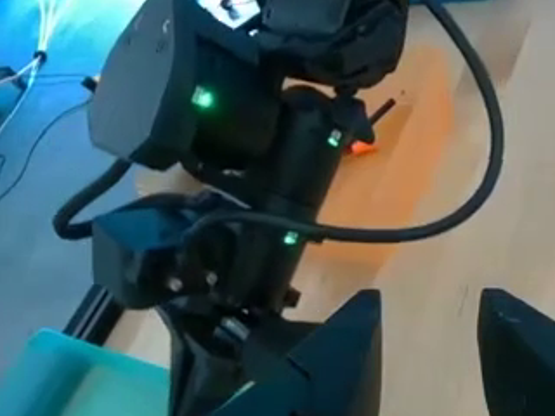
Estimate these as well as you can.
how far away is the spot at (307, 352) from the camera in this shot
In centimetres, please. It's roughly 7.9 cm from the lens.
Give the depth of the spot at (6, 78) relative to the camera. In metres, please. Looks like 3.327 m.
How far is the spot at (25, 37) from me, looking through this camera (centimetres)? Depth: 363.5 cm.
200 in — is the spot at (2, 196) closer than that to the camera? Yes
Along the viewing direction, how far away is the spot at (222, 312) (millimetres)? It's 311 mm away.
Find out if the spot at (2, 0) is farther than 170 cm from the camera Yes
